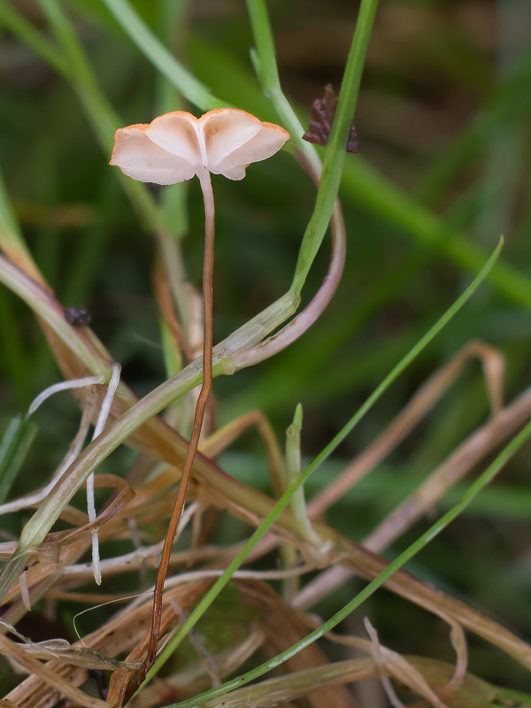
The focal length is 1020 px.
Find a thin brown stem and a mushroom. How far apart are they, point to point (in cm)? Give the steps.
Thin brown stem: pixel (196, 426), depth ≈ 6.0 cm
Mushroom: pixel (173, 165), depth ≈ 5.7 cm
Gap across the image ≈ 1.5 cm
Depth gap = 6.0 − 5.7 = 0.3 cm
Distance = √(gap across the image² + depth gap²) = √(1.5² + 0.3²) = 1.5 cm
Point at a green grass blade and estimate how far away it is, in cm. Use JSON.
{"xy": [316, 465], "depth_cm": 5.9}
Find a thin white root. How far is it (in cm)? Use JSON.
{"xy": [62, 388], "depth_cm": 6.5}
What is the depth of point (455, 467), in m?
0.081
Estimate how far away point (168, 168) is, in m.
0.057
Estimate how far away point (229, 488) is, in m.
0.067
